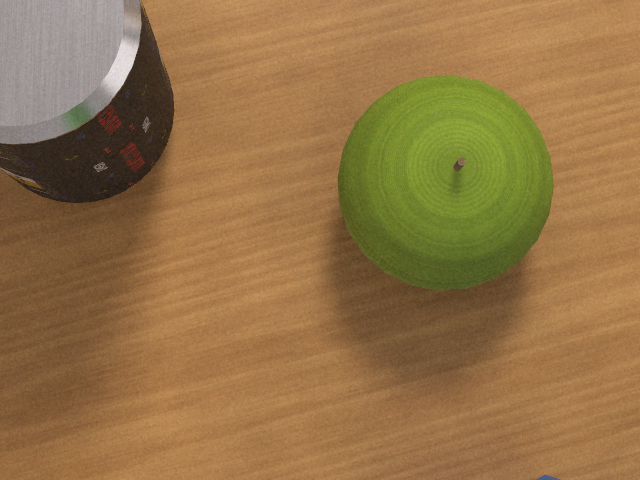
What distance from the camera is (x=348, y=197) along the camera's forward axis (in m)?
0.43

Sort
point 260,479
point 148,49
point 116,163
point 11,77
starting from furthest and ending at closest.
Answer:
point 260,479 → point 116,163 → point 148,49 → point 11,77

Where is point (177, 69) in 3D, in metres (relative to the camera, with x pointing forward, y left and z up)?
(0.483, 0.050, 0.060)

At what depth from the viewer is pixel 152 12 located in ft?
1.59

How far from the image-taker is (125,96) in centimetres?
37.3

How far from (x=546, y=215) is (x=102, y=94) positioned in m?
0.15

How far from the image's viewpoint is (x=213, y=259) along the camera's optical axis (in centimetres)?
47.6

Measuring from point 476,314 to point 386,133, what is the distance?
0.09 m

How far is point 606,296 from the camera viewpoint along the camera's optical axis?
47.9cm

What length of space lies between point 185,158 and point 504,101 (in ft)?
0.38

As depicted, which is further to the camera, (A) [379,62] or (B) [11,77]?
(A) [379,62]

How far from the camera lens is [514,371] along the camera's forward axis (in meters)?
0.47

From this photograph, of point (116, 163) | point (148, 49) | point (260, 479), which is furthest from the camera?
point (260, 479)

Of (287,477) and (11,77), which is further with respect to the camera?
(287,477)

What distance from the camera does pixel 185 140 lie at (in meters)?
0.48

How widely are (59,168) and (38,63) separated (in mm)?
50

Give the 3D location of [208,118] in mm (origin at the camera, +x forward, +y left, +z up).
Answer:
(481, 39, 43)

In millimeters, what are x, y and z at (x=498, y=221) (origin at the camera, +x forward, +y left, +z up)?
(420, -55, 6)

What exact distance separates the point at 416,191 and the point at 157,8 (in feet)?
0.42

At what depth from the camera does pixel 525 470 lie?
0.47m

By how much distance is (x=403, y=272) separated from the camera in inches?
17.15

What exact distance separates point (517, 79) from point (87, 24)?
0.18m

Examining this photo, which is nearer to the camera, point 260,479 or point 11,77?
point 11,77
